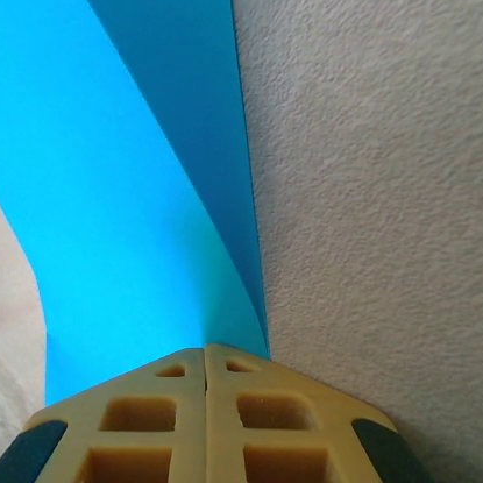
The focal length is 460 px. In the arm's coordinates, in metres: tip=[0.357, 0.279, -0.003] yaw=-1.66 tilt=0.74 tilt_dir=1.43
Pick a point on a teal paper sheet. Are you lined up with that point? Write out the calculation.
Teal paper sheet: at (86, 93)
Where the gripper would land if lowered vertically: (212, 366)
Gap right in the picture ≈ -0.024 m
Gap up in the picture ≈ 0.054 m
Picture right, in the arm's axes = (cos(yaw), sin(yaw)) = (cos(-1.66), sin(-1.66)) = (-0.089, -0.996)
Picture up, in the arm's axes = (-sin(yaw), cos(yaw)) = (0.996, -0.089)
Move = gap right * picture right + gap up * picture up = -0.024 * (-0.089, -0.996) + 0.054 * (0.996, -0.089) = (0.056, 0.019) m
Target = tip + move = (0.357, 0.279) + (0.056, 0.019) = (0.413, 0.298) m
Distance to move = sqrt(0.056^2 + 0.019^2) = 0.059 m
Lined up (within 0.02 m)? 0.059 >= 0.02, so no
